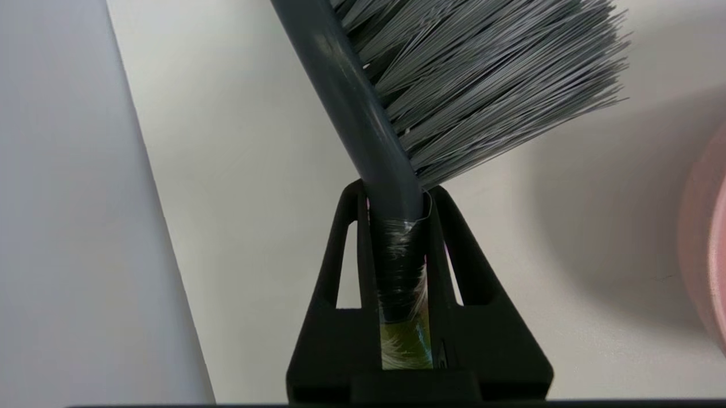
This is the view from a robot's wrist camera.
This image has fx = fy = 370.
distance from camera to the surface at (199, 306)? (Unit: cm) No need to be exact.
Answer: around 26 cm
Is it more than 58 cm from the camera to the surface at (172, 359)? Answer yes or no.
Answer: no
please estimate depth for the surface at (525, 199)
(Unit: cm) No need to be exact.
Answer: around 19 cm
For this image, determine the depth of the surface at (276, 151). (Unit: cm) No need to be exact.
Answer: around 23 cm
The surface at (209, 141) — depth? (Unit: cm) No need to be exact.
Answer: around 25 cm
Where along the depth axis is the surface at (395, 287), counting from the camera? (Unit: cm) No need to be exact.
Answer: around 11 cm
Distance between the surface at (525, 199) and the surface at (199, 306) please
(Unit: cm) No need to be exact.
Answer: around 22 cm
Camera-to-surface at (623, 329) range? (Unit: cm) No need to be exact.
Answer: around 18 cm
